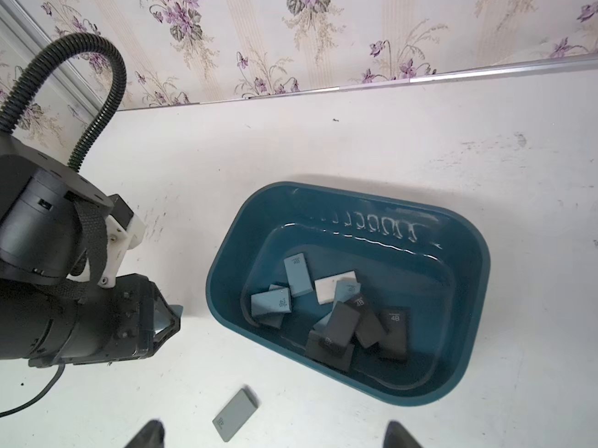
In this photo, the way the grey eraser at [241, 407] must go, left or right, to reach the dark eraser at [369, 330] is right.
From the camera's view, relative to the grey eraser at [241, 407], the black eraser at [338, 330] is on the right.
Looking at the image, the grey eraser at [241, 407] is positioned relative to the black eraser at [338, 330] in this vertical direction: down.
